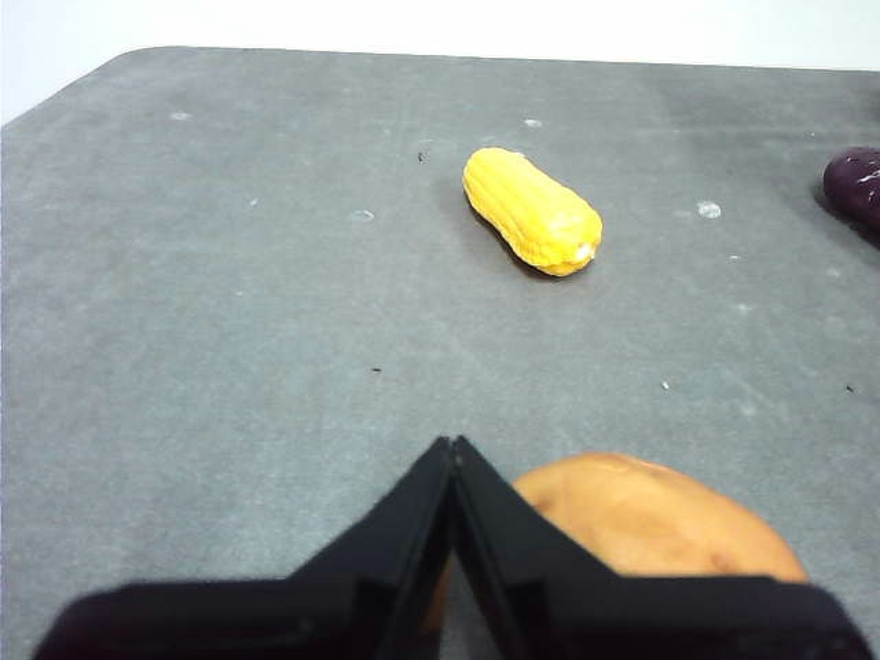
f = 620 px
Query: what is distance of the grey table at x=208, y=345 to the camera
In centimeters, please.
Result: That's 30.0 cm.
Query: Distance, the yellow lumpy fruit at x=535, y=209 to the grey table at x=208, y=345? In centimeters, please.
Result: It comes to 18.3 cm.
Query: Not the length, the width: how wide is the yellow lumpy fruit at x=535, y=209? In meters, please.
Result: Somewhere near 0.046 m.
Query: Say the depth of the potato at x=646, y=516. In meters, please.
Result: Maybe 0.138 m.
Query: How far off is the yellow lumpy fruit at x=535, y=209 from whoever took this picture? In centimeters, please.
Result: Somewhere near 34.1 cm.
